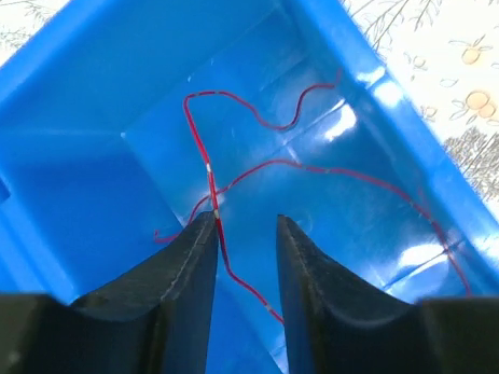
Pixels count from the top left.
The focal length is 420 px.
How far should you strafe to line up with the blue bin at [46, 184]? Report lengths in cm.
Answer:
8.8 cm left
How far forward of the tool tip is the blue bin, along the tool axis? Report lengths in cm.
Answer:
About 3.2 cm
